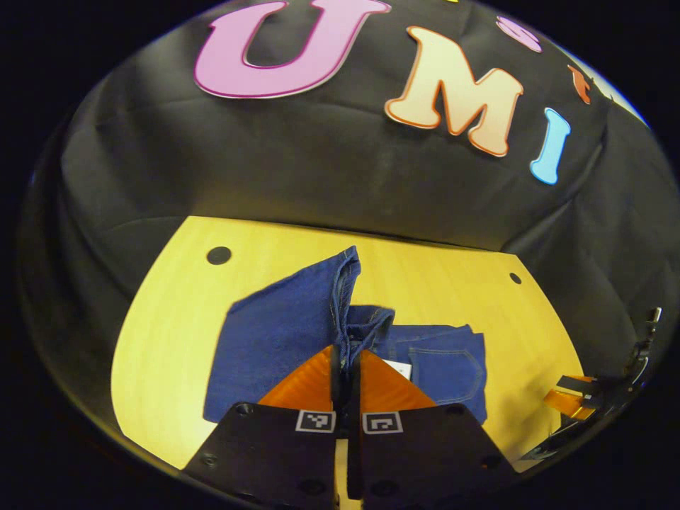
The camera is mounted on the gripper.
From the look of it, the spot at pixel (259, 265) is 43.9 centimetres from the camera.
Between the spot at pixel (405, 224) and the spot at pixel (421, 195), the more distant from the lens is the spot at pixel (405, 224).
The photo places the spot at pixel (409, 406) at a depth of 7.2 centimetres.
